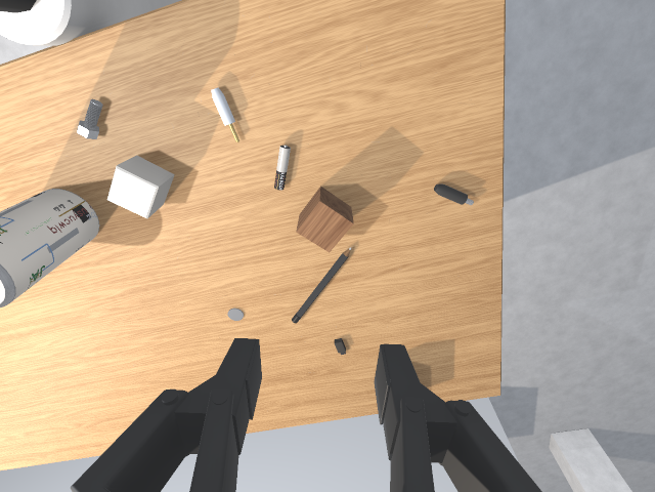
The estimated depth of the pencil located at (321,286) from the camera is 40.0 cm.
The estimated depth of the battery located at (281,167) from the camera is 32.2 cm.
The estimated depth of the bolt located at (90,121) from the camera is 29.9 cm.
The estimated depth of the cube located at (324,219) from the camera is 31.7 cm.
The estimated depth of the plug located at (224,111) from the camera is 29.6 cm.
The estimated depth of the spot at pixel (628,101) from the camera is 102.1 cm.
